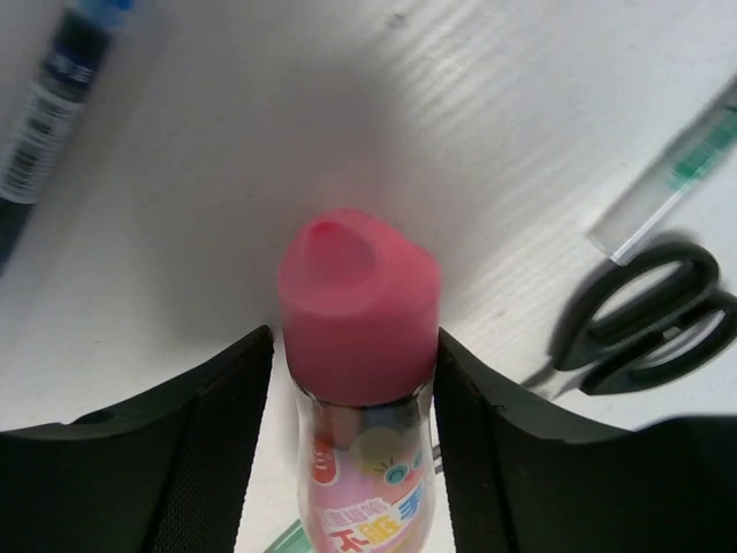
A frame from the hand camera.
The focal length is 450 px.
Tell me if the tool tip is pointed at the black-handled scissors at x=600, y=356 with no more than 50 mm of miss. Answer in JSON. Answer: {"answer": false}
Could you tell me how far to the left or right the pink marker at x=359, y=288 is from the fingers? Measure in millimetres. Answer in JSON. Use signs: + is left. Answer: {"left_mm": -4}
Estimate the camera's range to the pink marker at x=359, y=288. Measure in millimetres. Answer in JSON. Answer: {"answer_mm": 121}
